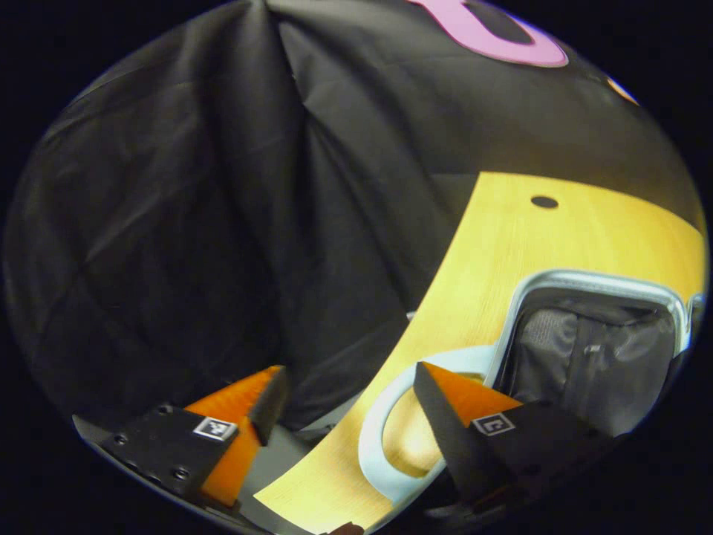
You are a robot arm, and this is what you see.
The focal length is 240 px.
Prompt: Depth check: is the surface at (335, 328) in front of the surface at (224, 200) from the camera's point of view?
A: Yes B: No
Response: B

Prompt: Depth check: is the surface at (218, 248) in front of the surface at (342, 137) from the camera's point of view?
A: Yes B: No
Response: A

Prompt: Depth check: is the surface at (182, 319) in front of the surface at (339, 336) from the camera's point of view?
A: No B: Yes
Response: B

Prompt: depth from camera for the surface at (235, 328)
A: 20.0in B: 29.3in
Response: A

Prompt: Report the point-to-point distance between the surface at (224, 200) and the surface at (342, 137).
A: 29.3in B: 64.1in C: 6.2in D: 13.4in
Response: D

